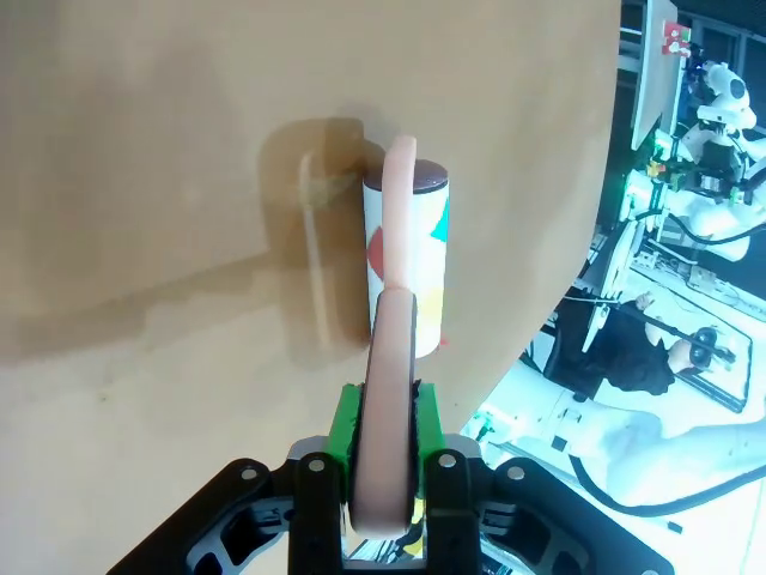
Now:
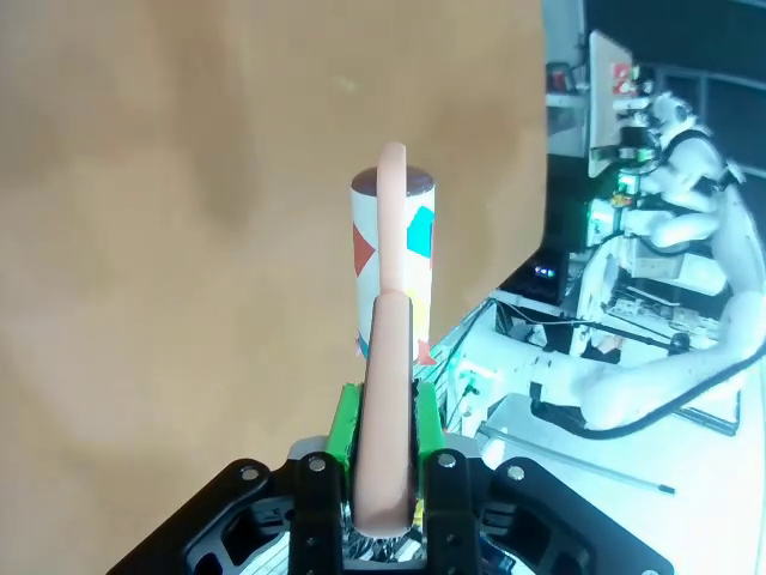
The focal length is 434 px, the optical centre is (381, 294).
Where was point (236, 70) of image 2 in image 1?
[31, 300]
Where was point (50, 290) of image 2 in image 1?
out of view
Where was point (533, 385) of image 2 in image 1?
[556, 439]
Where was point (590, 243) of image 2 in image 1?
[623, 218]
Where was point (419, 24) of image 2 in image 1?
[472, 21]
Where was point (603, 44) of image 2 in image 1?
[658, 1]
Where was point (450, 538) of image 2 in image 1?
on the gripper
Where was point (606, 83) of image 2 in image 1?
[656, 43]
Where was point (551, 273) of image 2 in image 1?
hidden
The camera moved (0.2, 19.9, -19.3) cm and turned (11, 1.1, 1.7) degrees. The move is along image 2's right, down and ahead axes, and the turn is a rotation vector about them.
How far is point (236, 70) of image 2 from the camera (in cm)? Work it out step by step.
Same point in image 1: (31, 300)
Lens distortion: too large to triangulate
Depth by eye ≈ 29.3 cm
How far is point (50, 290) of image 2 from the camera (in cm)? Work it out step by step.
Same point in image 1: out of view, so can't triangulate
Depth by eye ≈ 22.4 cm
